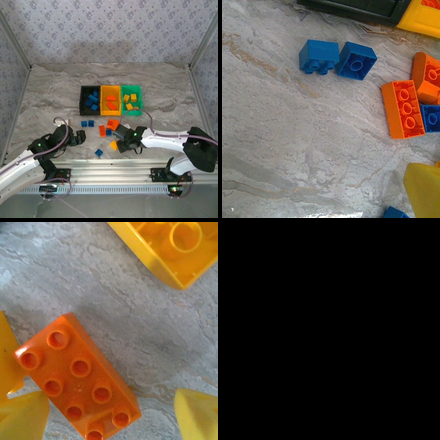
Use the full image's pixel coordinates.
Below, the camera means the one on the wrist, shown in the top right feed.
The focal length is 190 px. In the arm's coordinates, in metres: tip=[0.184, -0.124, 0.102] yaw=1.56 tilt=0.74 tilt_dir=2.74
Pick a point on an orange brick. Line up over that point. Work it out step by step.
Orange brick: at (404, 108)
Where the gripper would land: (277, 161)
Offset right in the picture ≈ 0.139 m
Offset up in the picture ≈ 0.055 m
Picture right, in the arm's axes = (cos(yaw), sin(yaw)) = (cos(1.56), sin(1.56)) = (0.011, 1.000)
Picture up, in the arm's axes = (-sin(yaw), cos(yaw)) = (-1.000, 0.011)
Move = offset right × picture right + offset up × picture up = 0.139 × (0.011, 1.000) + 0.055 × (-1.000, 0.011) = (-0.053, 0.140) m
Goal = tip + move = (0.184, -0.124) + (-0.053, 0.140) = (0.131, 0.016) m
Length of the move = √((-0.053)² + 0.140²) = 0.150 m
Lined up to begin with (within 0.02 m)? 0.150 ≥ 0.02, so no
